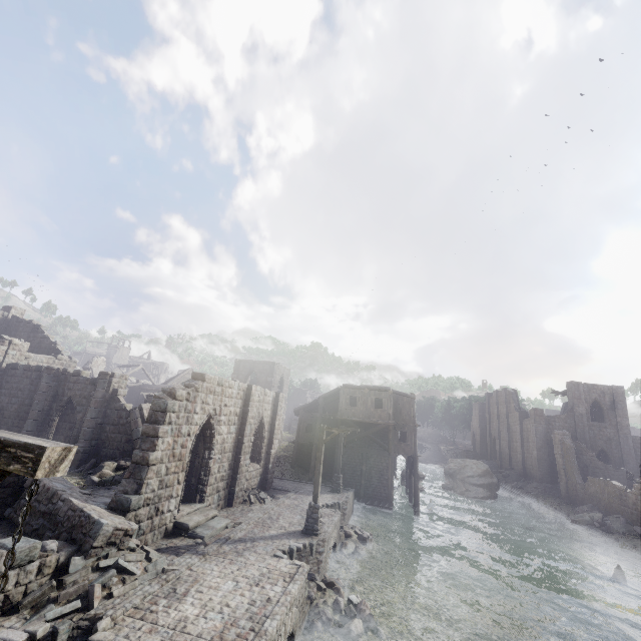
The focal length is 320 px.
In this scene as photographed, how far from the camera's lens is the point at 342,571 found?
1518cm

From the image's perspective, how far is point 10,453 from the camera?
2.13 m

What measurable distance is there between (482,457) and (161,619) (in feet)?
226

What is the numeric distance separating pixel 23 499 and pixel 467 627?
55.6ft

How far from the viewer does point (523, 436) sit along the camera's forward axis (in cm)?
4566

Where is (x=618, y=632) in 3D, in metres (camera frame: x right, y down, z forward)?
(12.77, 13.37, 13.73)

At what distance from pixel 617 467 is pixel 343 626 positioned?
149 feet

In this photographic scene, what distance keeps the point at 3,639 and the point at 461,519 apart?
3125 cm

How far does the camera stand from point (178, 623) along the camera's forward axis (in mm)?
7797

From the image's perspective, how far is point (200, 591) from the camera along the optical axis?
30.3 ft

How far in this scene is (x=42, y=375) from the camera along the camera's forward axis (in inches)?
909

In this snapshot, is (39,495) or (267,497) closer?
(39,495)

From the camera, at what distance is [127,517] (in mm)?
10805

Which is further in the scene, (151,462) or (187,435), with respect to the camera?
(187,435)

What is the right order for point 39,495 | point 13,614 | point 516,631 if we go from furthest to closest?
point 516,631
point 39,495
point 13,614

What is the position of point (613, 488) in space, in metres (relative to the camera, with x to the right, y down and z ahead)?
(26.17, 14.98, 28.62)

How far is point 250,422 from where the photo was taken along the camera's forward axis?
19266 mm

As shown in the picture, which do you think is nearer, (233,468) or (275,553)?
(275,553)

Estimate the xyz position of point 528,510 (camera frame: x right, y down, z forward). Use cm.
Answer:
(2158, 1971, 3328)

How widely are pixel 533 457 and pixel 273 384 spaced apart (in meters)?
34.9

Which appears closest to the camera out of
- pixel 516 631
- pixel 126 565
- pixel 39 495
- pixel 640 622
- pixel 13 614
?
pixel 13 614

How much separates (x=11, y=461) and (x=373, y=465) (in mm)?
30878

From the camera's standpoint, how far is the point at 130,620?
7711 mm
